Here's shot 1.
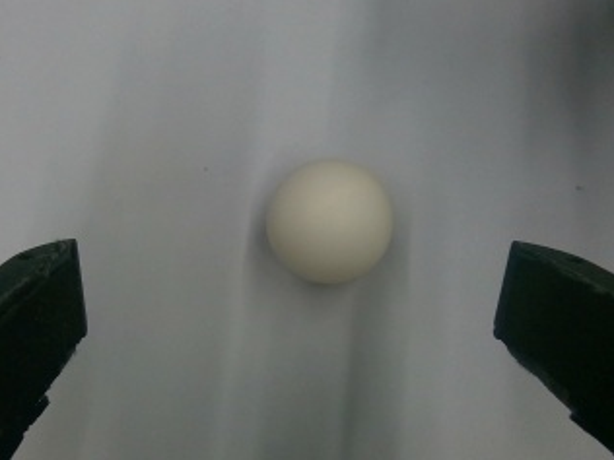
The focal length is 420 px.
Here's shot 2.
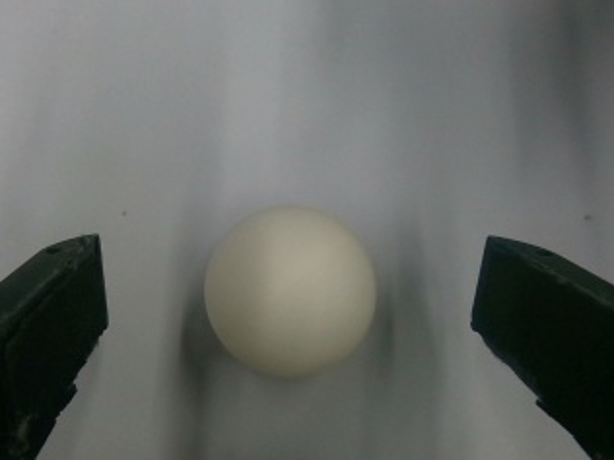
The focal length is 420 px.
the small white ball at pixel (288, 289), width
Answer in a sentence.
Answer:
The width of the small white ball at pixel (288, 289) is 3.9 cm.
